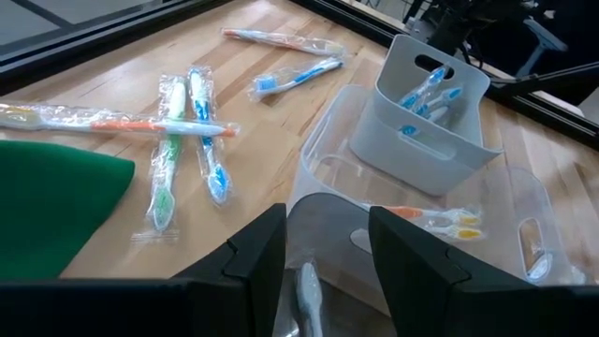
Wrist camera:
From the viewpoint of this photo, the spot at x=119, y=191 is 8.6 inches away.
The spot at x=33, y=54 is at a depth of 10.8 inches.
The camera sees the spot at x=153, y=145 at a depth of 10.5 inches.
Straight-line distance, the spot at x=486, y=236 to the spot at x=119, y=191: 13.7 inches.
